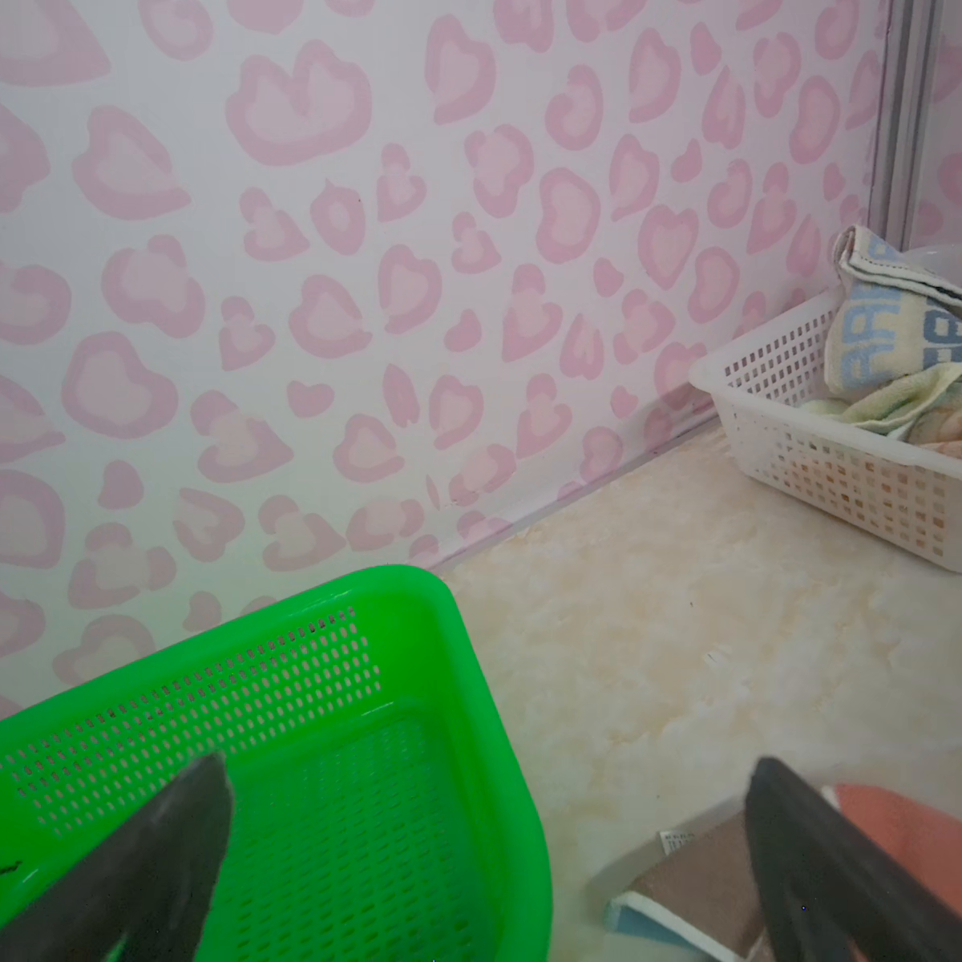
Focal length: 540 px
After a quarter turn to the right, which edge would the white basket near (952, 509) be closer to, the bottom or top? bottom
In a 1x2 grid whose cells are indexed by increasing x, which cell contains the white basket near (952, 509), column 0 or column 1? column 1
